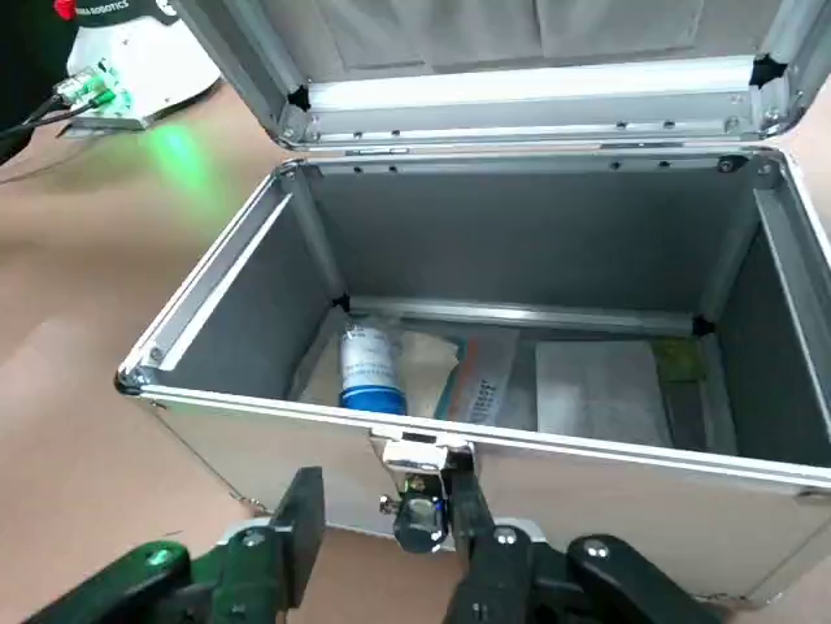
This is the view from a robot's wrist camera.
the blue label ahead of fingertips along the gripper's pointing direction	11.2cm
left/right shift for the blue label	left: 1.5cm
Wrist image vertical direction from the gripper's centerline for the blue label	up
